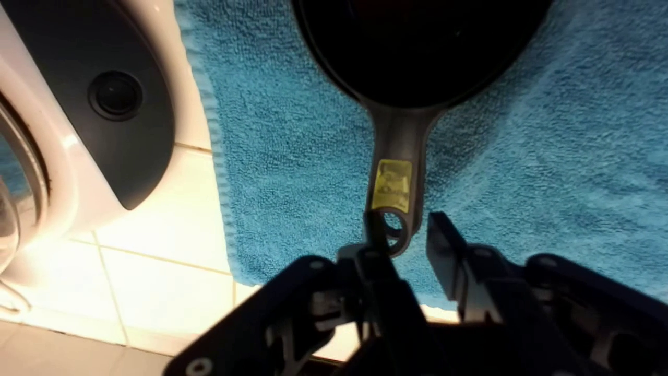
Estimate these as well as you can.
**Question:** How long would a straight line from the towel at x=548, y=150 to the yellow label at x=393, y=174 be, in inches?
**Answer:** 3.6 in

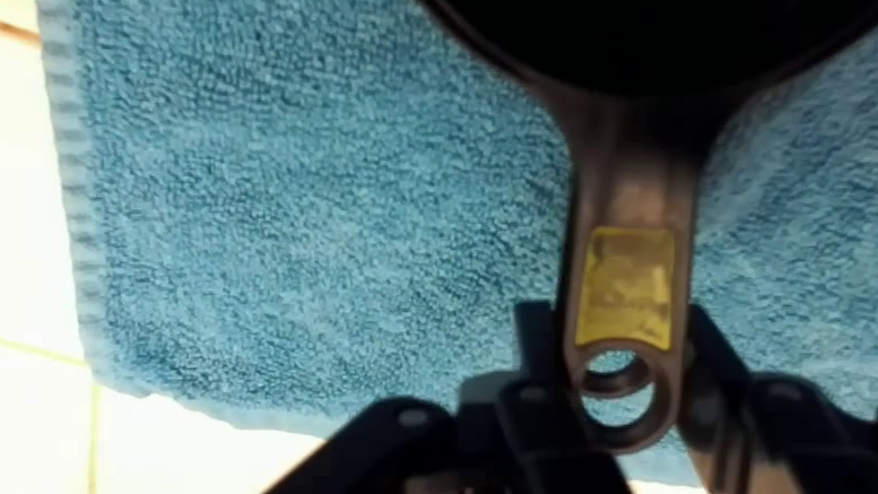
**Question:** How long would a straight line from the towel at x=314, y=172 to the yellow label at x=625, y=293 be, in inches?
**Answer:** 3.2 in

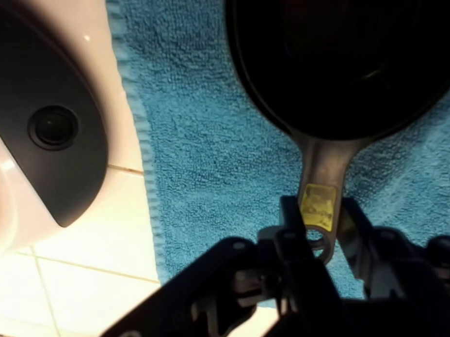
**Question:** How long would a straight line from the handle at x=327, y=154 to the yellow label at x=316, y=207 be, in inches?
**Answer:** 1.0 in

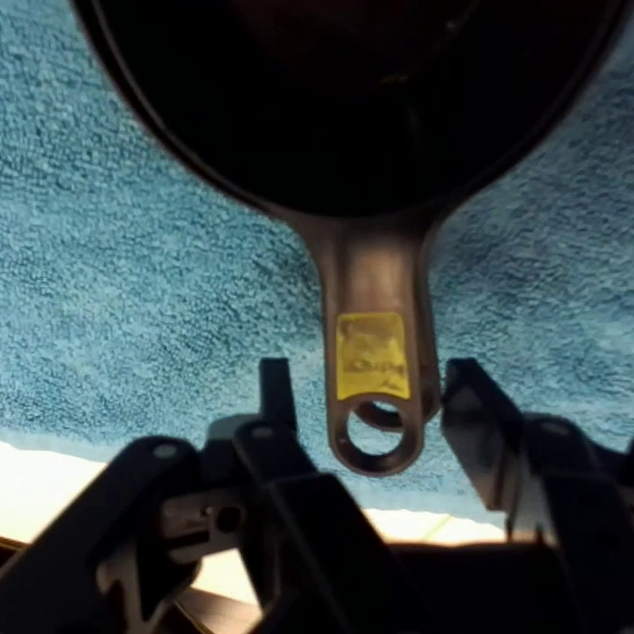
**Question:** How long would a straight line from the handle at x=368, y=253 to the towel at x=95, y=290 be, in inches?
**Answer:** 3.7 in

